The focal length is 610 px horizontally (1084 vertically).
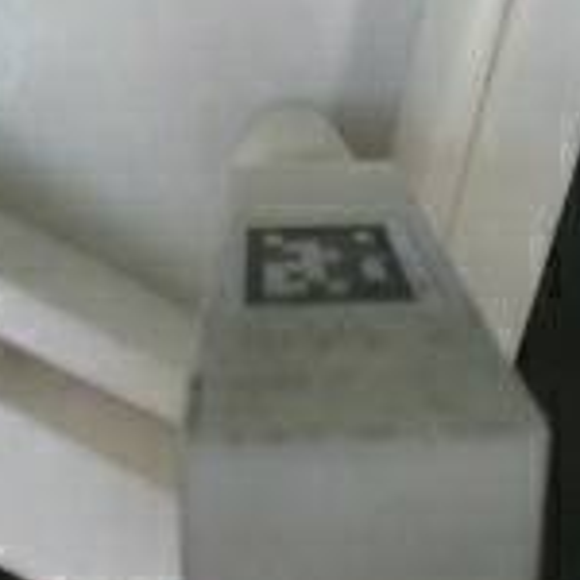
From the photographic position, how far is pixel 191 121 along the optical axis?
13.7cm

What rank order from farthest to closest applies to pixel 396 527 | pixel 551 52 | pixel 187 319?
pixel 187 319 > pixel 551 52 > pixel 396 527

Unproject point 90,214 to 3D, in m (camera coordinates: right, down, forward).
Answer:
(-0.045, -0.010, 0.138)

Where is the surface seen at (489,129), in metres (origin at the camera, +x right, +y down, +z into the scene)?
(0.039, -0.018, 0.119)

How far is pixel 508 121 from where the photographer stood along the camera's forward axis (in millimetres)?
120

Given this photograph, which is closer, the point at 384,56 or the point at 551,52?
the point at 551,52

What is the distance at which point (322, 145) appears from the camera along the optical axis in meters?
0.133

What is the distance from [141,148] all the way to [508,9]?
0.078 m

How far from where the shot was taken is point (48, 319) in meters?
0.115

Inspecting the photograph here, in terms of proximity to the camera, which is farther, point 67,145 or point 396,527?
point 67,145

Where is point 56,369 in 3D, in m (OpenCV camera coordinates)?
(-0.046, 0.009, 0.120)

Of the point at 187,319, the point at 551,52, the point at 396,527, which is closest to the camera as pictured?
the point at 396,527

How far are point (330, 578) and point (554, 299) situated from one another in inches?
4.55

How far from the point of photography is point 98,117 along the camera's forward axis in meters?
0.135

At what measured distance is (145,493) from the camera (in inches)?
4.92

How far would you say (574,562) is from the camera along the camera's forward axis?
6.77 inches

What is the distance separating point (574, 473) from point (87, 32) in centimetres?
13.9

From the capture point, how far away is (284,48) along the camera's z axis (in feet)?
0.451

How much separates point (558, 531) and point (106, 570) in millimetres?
121

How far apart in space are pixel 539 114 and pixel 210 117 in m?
0.069

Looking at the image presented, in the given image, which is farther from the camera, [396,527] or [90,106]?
[90,106]

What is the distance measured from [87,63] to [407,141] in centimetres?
7.0

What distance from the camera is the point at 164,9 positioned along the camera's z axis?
0.437 feet
